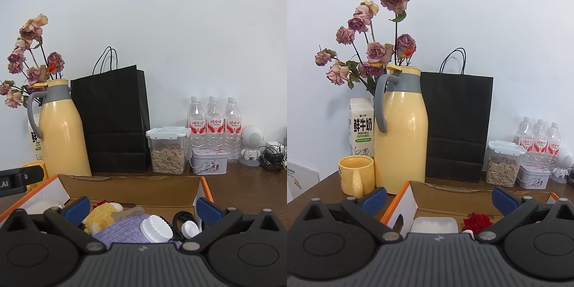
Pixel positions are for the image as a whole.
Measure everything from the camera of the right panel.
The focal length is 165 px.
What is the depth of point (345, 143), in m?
0.66
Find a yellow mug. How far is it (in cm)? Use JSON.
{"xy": [357, 174], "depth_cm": 32.5}
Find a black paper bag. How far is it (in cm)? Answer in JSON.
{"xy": [456, 126], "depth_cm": 48.5}
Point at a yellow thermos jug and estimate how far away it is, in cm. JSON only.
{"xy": [401, 137], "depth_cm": 36.1}
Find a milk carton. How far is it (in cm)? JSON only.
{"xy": [361, 130], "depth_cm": 45.5}
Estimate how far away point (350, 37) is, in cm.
38.0
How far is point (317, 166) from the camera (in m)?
0.72
